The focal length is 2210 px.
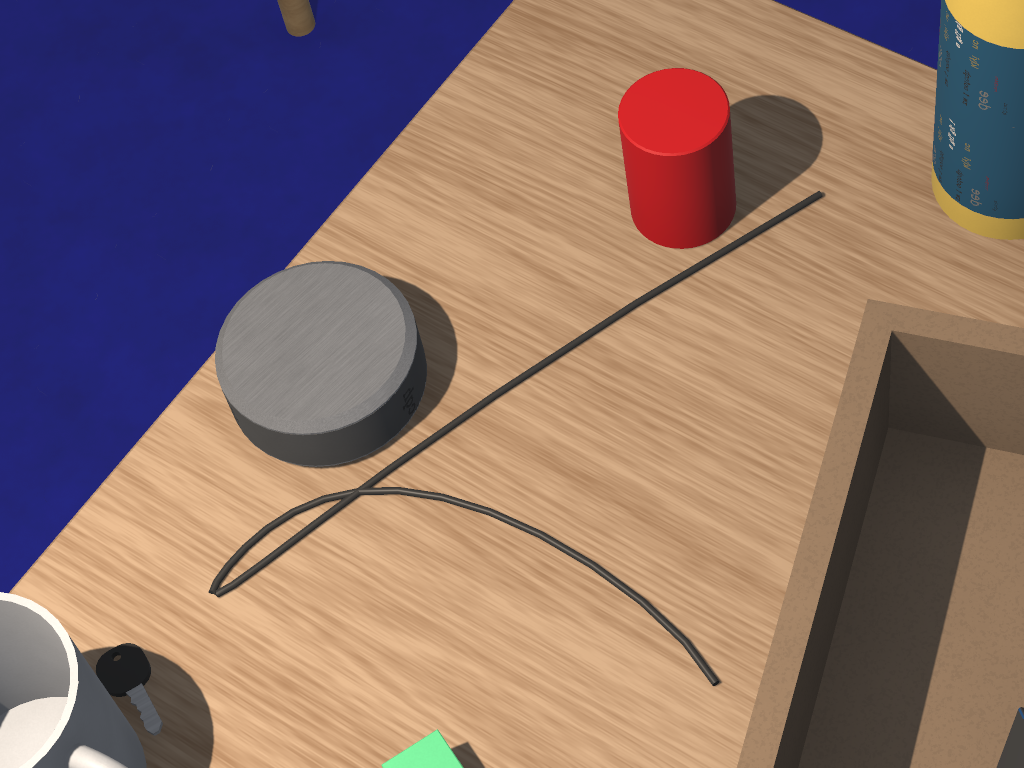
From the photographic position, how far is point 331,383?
898mm

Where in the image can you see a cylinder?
[678,157]

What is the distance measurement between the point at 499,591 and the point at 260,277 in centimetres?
109.3

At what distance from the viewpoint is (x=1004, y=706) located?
32.38 inches

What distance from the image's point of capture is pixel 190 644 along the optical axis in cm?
88.3

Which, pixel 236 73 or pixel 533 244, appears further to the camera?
pixel 236 73

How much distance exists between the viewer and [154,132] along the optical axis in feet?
6.685

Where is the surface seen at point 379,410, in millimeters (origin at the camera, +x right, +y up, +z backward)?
(-54, -11, -896)

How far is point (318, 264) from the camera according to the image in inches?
36.62

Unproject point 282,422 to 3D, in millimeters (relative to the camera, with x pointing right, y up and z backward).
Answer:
(-93, -16, -892)

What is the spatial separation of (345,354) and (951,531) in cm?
25.3

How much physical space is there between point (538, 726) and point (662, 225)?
0.227 m

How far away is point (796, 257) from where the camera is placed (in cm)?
94.4

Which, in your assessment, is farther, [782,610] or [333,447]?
[333,447]

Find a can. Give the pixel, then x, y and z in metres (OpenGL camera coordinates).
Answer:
(321, 363), at (-0.078, 0.008, -0.904)

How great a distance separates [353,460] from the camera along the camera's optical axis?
913 millimetres

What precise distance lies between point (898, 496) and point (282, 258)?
1.136m

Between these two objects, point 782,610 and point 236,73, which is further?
point 236,73

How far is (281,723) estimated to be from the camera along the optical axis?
0.859 metres
